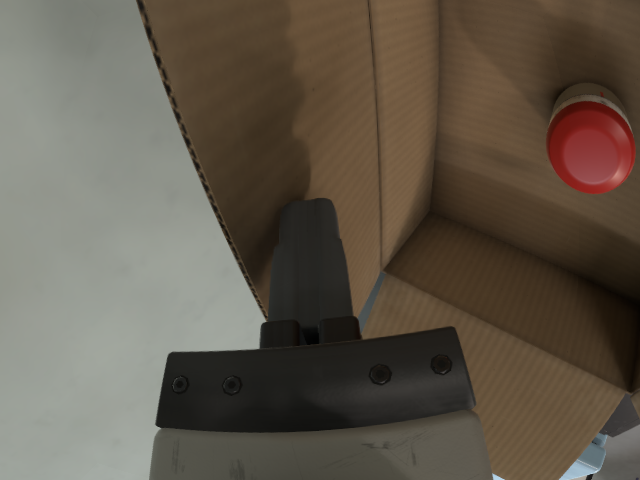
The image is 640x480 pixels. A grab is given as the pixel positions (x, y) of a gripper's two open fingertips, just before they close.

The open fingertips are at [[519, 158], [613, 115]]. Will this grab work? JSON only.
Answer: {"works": false, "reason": "finger_hits_object"}

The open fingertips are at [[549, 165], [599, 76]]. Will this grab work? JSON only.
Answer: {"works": true}

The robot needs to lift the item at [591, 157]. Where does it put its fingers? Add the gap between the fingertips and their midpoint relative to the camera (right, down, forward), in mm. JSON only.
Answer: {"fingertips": [[566, 185], [621, 80]], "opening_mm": 90, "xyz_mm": [180, -67, 156]}

